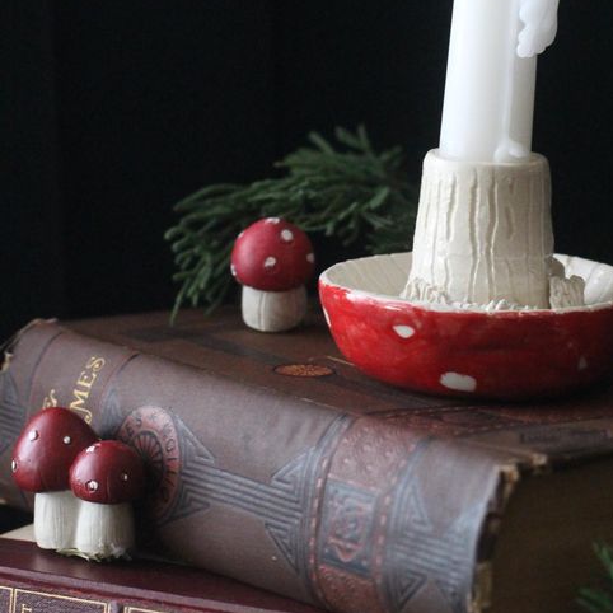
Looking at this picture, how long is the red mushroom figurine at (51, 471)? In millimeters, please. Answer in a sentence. It's about 34 mm long.
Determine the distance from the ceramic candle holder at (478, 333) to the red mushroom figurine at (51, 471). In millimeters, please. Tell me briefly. About 109 mm apart.
